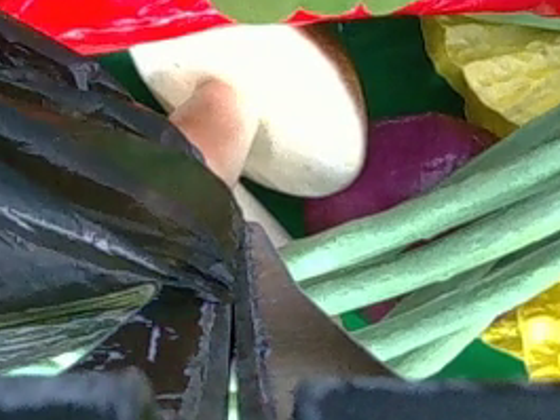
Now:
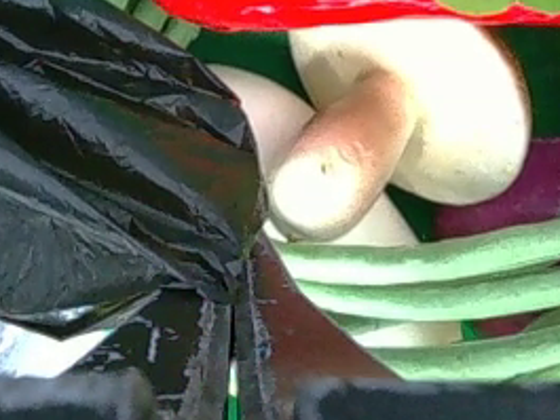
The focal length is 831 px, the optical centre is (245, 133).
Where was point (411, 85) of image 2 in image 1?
[239, 90]
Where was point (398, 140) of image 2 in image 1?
[238, 145]
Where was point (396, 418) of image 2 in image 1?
on the gripper
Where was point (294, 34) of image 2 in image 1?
[133, 48]
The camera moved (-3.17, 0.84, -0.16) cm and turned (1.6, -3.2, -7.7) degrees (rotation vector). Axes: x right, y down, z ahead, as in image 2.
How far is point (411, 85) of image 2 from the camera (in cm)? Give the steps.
In image 1: (239, 90)
Lens distortion: small
Corrected for the turn = (239, 90) rotated by (-1.6, 3.2, 7.7) degrees = (290, 116)
Shift in x = 290 - 411 = -121 px
Pixels from centre = 290 - 245 = 45 px
Depth = (focal length × move right - pixels from centre × move ahead) / shift = (831 × (-3.17) - 45 × (-0.16)) / (-121) = (-2634.27 - (-7.2)) / (-121) = -2627.07 / (-121) = 21.7 cm
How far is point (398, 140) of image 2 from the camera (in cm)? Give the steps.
In image 1: (238, 145)
Lens distortion: small
Corrected for the turn = (238, 145) rotated by (-1.6, 3.2, 7.7) degrees = (281, 170)
Shift in x = 281 - 398 = -117 px
Pixels from centre = 281 - 245 = 36 px
Depth = (focal length × move right - pixels from centre × move ahead) / shift = (831 × (-3.17) - 36 × (-0.16)) / (-117) = (-2634.27 - (-5.76)) / (-117) = -2628.51 / (-117) = 22.5 cm
